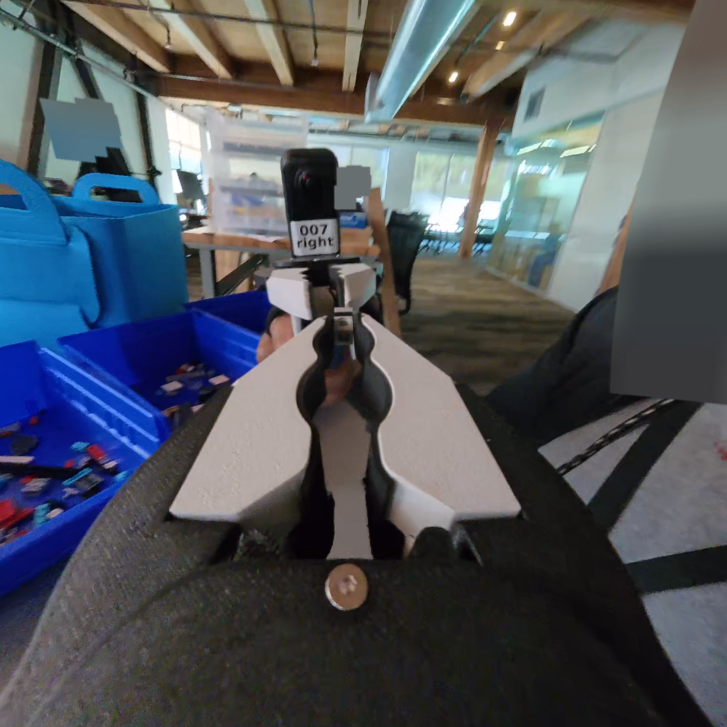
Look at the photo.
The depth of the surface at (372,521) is 365 mm.
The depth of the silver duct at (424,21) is 2739 mm.
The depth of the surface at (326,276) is 261 mm.
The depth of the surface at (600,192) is 4358 mm.
